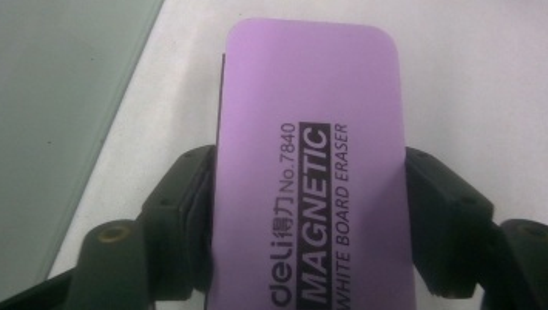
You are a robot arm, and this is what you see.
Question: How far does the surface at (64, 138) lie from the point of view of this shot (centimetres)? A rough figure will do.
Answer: 10

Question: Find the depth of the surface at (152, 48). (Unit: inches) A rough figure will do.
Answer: 5

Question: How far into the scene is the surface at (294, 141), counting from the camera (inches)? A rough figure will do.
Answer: 3

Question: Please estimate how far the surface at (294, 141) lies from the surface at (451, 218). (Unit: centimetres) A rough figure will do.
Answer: 4

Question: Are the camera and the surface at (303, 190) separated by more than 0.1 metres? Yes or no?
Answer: no

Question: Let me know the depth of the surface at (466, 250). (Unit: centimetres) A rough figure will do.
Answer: 7

